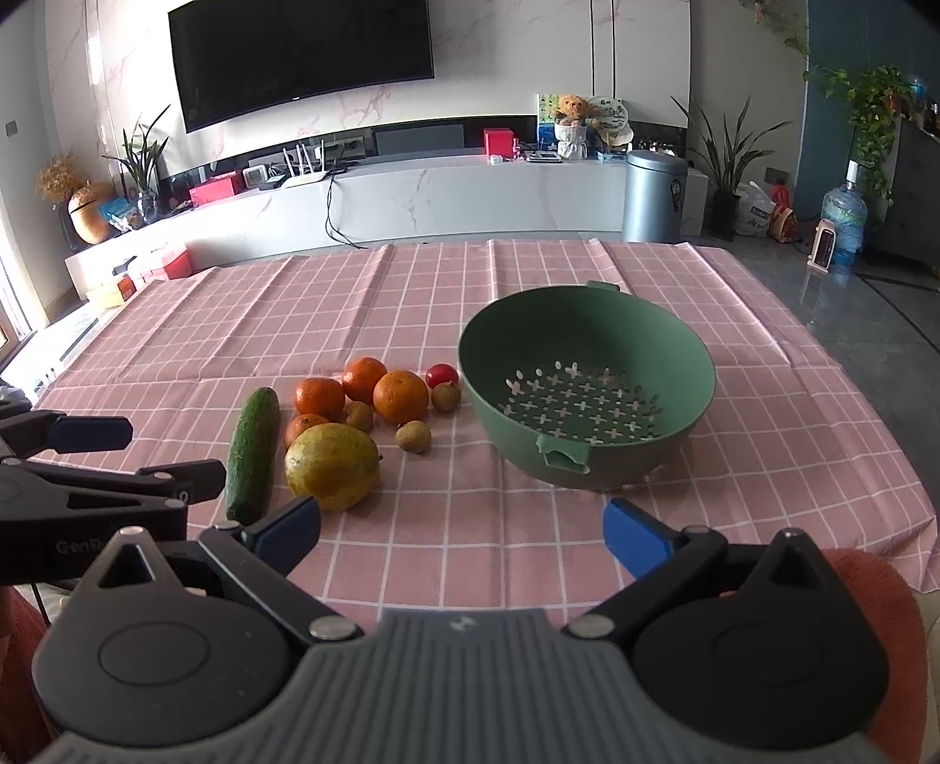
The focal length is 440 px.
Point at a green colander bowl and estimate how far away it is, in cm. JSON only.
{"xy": [586, 383], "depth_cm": 40.7}
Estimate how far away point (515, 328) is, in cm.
39.1
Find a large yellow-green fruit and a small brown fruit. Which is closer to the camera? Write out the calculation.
Large yellow-green fruit: at (331, 465), depth ≈ 28.1 cm
Small brown fruit: at (412, 436), depth ≈ 34.3 cm
Compare the depths: 28.1 < 34.3
Closer: large yellow-green fruit
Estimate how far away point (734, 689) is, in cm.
3.9
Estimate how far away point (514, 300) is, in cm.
38.1
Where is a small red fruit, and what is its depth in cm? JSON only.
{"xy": [442, 372], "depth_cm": 39.8}
